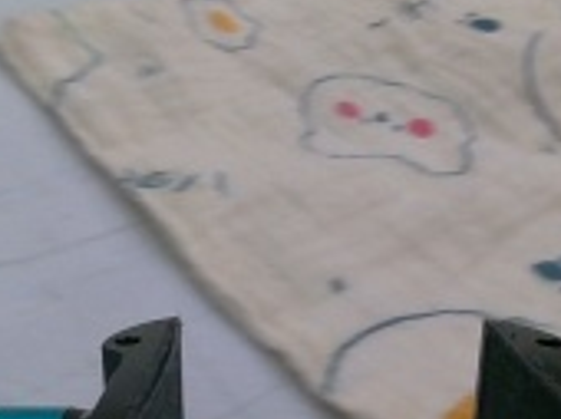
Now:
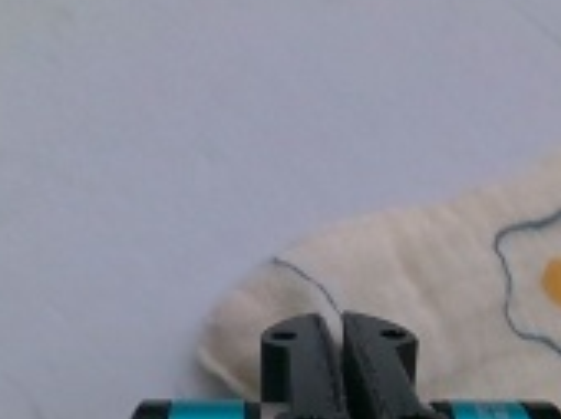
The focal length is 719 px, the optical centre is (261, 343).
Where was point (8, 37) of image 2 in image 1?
out of view
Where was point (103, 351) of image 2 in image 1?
out of view
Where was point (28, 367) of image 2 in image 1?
out of view
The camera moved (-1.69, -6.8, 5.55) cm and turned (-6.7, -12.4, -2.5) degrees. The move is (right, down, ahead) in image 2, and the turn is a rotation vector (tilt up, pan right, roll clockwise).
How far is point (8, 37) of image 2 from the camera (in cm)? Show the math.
In image 1: out of view, so can't triangulate
Depth ≈ 17.5 cm
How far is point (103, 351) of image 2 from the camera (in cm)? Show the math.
In image 1: out of view, so can't triangulate
Depth ≈ 12.8 cm
